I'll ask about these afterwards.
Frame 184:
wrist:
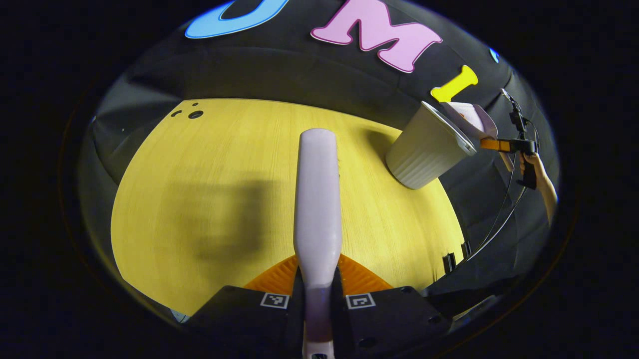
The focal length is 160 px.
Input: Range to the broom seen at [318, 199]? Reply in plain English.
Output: Approximately 11.1 cm.
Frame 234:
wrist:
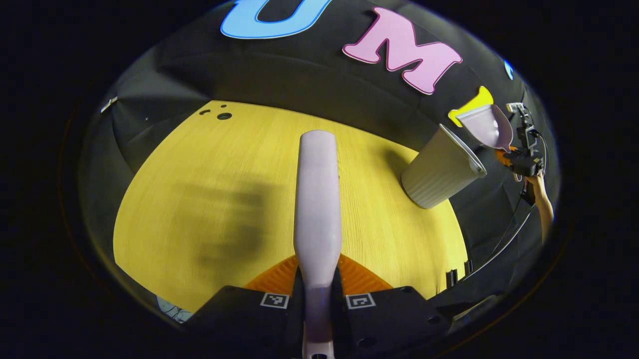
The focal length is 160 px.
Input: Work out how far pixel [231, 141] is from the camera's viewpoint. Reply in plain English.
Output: Close to 32.6 cm.
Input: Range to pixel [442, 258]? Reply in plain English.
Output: 30.2 cm, roughly.
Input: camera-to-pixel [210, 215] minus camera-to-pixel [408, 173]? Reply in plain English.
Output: About -21.2 cm.
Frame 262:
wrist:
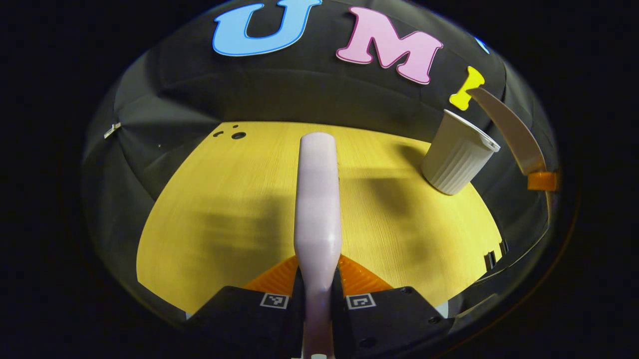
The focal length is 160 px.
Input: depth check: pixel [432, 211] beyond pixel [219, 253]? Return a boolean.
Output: True
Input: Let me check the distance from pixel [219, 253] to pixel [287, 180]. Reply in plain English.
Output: Approximately 20.9 cm.
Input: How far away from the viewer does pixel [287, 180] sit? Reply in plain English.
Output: Roughly 32.8 cm.
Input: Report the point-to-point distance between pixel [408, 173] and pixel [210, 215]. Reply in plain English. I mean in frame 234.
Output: My estimate is 49.6 cm.
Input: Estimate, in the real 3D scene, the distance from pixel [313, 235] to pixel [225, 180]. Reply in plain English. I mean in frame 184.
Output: About 22.6 cm.
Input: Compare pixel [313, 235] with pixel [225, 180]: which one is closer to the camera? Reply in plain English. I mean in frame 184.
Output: I'd say pixel [313, 235].
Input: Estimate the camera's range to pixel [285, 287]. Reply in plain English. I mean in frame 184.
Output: I'd estimate 8.2 cm.
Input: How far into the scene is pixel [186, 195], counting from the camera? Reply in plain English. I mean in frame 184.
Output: 20.7 cm.
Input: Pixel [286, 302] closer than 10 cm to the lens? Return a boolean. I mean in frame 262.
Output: True
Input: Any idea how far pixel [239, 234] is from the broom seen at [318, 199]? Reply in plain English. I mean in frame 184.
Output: Roughly 17.3 cm.
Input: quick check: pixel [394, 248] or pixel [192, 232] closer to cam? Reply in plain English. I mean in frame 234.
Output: That would be pixel [192, 232].
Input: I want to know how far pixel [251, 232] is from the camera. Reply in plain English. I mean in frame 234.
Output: Maybe 21.9 cm.
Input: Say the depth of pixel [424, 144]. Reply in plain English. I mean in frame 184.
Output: Roughly 30.7 cm from the viewpoint.
